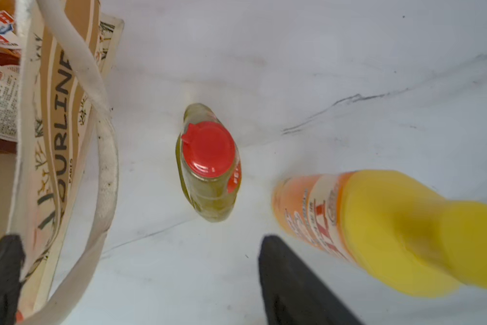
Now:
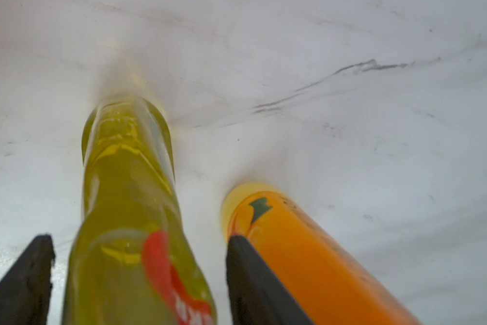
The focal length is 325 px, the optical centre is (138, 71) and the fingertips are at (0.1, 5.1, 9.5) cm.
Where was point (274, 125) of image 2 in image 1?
[298, 141]
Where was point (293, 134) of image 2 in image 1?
[313, 146]
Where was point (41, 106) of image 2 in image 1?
[147, 139]
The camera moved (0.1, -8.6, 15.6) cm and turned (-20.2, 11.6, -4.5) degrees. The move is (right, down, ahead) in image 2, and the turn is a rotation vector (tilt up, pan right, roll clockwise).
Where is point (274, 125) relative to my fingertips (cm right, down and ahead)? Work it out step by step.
In image 1: (298, 141)
Lens distortion: small
With the camera's turn undone = (298, 141) rotated by (20.2, -11.6, 4.5) degrees = (219, 33)
Shift in y = 33 − 125 = -92 px
Pixels from centre = 33 − 71 = -38 px
Depth = (focal length × move down − pixels from centre × move ahead) ÷ shift = (325 × (-8.6) − (-38) × 15.6) ÷ (-92) = (-2795 − (-592.8)) ÷ (-92) = -2202.2 ÷ (-92) = 23.9 cm
Right of the camera ≈ 10.1 cm
Down from the camera ≈ 3.7 cm
From the fingertips = (right, down, depth) − fingertips = (10.1, 3.7, 23.9) − (0.1, 5.1, 9.5) = (10.0, -1.4, 14.4) cm
If I closed now, would that point be between the fingertips? no
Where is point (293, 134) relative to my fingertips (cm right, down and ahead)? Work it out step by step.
In image 1: (313, 146)
Lens distortion: small
With the camera's turn undone = (313, 146) rotated by (20.2, -11.6, 4.5) degrees = (231, 38)
Shift in y = 38 − 134 = -96 px
Pixels from centre = 38 − 71 = -33 px
Depth = (focal length × move down − pixels from centre × move ahead) ÷ shift = (325 × (-8.6) − (-33) × 15.6) ÷ (-96) = (-2795 − (-514.8)) ÷ (-96) = -2280.2 ÷ (-96) = 23.8 cm
Right of the camera ≈ 11.4 cm
Down from the camera ≈ 4.3 cm
From the fingertips = (right, down, depth) − fingertips = (11.4, 4.3, 23.8) − (0.1, 5.1, 9.5) = (11.3, -0.8, 14.3) cm
If I closed now, would that point be between the fingertips? no
